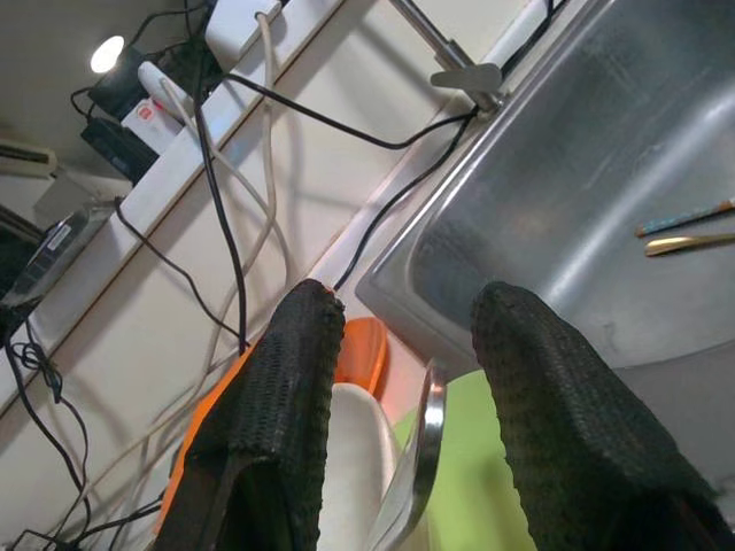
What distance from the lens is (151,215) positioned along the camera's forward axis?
1.584 ft

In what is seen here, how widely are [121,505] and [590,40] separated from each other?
0.737 metres

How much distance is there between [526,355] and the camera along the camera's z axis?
0.075 m

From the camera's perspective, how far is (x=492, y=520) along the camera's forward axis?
0.543ft

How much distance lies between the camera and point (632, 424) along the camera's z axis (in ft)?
0.198

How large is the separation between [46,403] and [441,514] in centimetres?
52.6

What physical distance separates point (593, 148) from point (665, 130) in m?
0.089

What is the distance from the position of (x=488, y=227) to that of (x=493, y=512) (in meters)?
0.357

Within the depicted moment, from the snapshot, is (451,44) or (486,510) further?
(451,44)

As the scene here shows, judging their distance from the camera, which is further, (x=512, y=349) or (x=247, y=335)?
(x=247, y=335)

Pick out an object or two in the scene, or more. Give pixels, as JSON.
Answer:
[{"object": "shiny metal strip", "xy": [416, 454]}]

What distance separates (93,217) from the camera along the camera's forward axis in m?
0.448

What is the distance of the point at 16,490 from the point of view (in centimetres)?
53.1

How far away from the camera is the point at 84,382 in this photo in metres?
0.528

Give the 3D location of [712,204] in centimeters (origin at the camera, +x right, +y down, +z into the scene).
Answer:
(33.3, -7.1, 45.1)

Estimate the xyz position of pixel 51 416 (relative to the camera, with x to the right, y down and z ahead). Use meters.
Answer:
(-0.370, 0.159, 0.529)

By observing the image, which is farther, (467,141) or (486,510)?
(467,141)

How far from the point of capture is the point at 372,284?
47.0 centimetres
